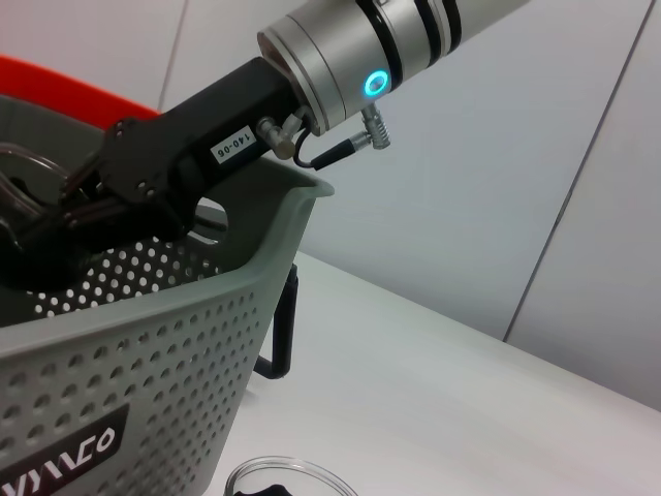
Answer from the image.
Operator: What's the camera's distance to the surface at <477, 164>?
(A) 89.5 centimeters
(B) 276.5 centimeters
(C) 157.3 centimeters
Robot: (A)
Operator: Is the gap between the camera and the bin wall at <155, 412> smaller than 10 centimeters?
(A) No
(B) Yes
Robot: (A)
Operator: please estimate depth for the surface at <497, 456>
(A) 13.6 centimeters
(B) 27.2 centimeters
(C) 54.1 centimeters
Robot: (C)
Operator: The surface at <598, 142>: less than 130 centimeters from camera?
(A) No
(B) Yes
Robot: (B)
Operator: How far does the surface at <34, 386> lie from the point of view of this shot?
(A) 17.7 centimeters
(B) 27.7 centimeters
(C) 11.3 centimeters
Robot: (A)
